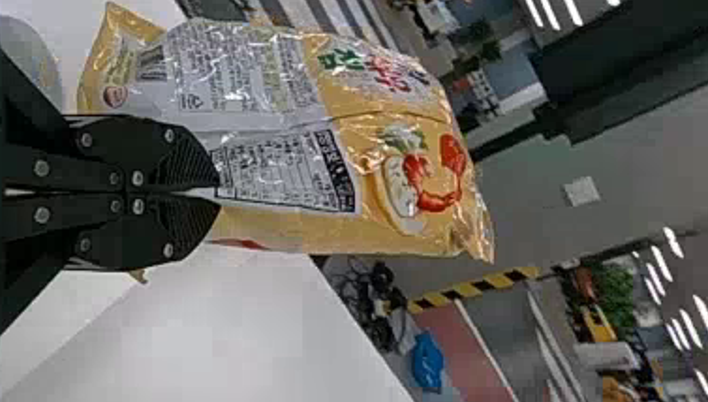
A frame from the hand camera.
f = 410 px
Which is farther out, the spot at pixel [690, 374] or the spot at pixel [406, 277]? The spot at pixel [690, 374].
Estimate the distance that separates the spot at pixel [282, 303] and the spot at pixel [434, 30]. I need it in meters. 8.80m.
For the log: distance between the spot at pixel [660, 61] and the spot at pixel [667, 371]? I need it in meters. 9.90m.
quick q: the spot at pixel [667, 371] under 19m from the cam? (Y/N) Y.
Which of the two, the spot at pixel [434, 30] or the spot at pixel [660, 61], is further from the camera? The spot at pixel [434, 30].
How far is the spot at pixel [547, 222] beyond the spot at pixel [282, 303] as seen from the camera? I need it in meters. 1.57m.
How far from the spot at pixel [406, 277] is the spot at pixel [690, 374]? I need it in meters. 9.17m.
